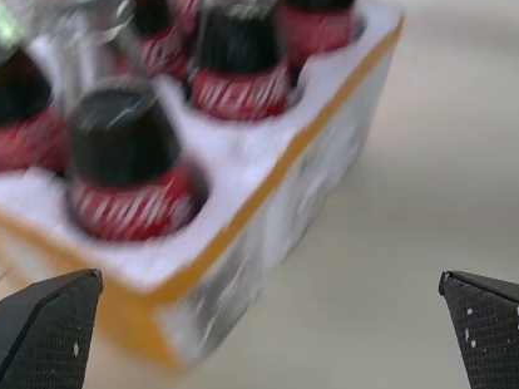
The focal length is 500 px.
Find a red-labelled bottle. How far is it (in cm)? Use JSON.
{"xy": [240, 80], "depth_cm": 24.3}
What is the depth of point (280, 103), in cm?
25.2
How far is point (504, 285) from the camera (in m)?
0.088
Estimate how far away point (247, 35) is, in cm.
23.2
